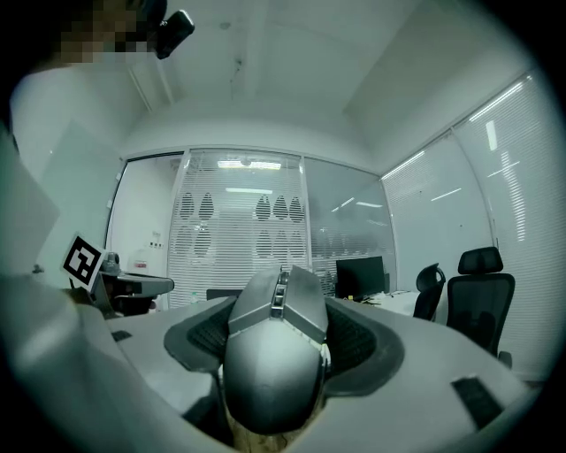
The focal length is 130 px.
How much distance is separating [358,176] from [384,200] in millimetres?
496

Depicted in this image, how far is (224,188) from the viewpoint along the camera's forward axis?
1.152m

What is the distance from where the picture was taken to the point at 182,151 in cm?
107.3

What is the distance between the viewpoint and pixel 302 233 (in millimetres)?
1249

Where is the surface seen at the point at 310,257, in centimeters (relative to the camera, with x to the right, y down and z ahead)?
(23.6, 24.0, 115.8)

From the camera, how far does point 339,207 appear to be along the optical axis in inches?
53.91

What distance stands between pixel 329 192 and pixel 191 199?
1.376 metres

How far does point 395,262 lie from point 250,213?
1.838m

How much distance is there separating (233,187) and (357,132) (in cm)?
215.7

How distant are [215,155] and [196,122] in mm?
598

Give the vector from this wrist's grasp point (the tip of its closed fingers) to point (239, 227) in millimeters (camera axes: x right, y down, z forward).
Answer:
(-382, -71, 1018)

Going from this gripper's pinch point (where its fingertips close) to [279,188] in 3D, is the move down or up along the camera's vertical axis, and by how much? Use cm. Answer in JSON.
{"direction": "up", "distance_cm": 45.7}

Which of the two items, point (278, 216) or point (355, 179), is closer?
point (278, 216)

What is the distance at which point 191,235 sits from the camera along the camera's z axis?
1.002 meters

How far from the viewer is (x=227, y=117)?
1263 millimetres

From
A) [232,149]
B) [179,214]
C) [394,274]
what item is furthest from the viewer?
[394,274]

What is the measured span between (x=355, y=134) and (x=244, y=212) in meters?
2.104

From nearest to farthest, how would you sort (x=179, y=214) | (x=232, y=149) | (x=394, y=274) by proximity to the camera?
(x=179, y=214) < (x=232, y=149) < (x=394, y=274)

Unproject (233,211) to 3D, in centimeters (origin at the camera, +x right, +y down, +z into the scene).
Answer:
(-45.4, -16.8, 113.8)

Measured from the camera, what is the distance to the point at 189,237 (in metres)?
0.995

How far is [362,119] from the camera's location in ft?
5.572

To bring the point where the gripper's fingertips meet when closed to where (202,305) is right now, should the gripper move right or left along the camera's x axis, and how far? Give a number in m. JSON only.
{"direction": "left", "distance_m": 0.045}

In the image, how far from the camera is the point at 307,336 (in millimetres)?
72

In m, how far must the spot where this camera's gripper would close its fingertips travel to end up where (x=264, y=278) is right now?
0.016

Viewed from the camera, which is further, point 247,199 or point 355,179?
point 355,179

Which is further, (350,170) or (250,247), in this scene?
(350,170)

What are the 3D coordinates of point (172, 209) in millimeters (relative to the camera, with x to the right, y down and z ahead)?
(-970, -180, 953)
